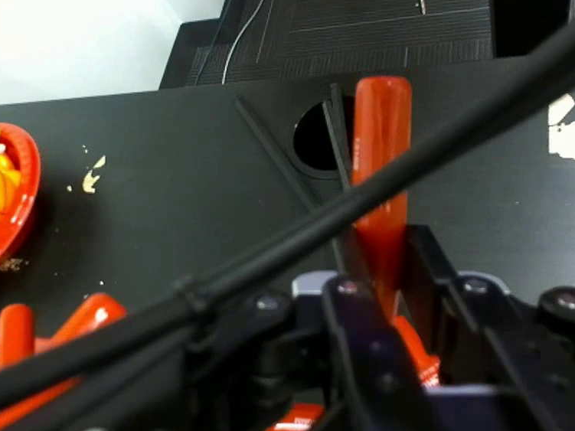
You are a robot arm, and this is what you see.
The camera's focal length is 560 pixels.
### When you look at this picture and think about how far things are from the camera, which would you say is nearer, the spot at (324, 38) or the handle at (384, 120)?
The handle at (384, 120).

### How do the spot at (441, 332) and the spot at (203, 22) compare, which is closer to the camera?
The spot at (441, 332).

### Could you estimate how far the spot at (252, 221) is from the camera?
Approx. 45.0 centimeters.

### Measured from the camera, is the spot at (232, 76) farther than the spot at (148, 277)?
Yes.

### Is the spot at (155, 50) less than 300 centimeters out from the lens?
Yes.

